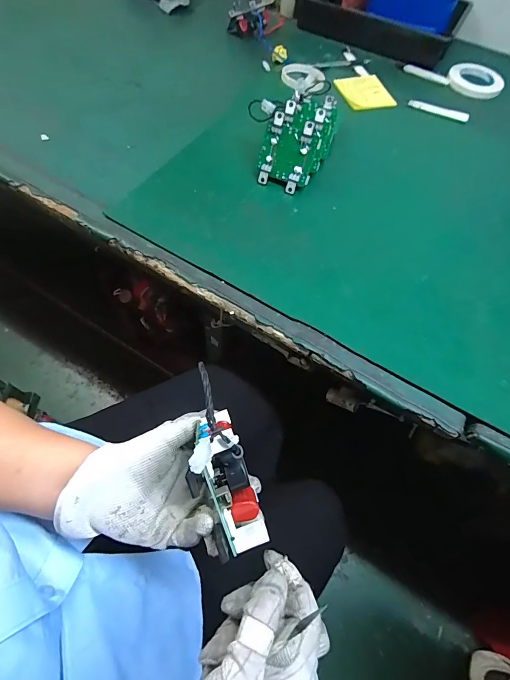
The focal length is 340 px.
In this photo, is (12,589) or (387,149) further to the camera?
(387,149)

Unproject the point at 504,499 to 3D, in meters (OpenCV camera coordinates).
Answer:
(0.642, 0.409, 0.875)

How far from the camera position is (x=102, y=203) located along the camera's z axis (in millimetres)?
500

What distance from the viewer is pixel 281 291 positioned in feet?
1.546

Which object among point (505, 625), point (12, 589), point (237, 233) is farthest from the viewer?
point (505, 625)

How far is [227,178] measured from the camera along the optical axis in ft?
1.799

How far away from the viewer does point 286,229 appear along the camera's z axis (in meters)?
0.528

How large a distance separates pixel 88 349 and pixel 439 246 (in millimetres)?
1048

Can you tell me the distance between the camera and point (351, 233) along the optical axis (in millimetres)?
531

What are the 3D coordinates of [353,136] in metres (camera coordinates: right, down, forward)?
(0.184, -0.382, 0.637)

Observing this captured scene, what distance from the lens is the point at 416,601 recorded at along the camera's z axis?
0.897 meters

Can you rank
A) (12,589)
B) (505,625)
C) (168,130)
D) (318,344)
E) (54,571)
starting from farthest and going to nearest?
(505,625) → (168,130) → (318,344) → (54,571) → (12,589)

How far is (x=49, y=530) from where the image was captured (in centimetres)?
28.5

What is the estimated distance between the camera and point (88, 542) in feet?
1.048

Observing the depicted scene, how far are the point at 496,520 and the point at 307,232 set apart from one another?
88.8cm

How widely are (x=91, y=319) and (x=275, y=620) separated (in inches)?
42.46

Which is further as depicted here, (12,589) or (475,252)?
(475,252)

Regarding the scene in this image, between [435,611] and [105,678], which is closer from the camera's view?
[105,678]

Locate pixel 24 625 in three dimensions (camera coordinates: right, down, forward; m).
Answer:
(-0.141, 0.175, 0.206)

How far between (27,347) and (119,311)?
1.286 ft

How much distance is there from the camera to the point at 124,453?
0.855 ft

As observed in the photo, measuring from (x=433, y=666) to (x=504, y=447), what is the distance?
838 mm

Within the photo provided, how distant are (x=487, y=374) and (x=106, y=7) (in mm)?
1239
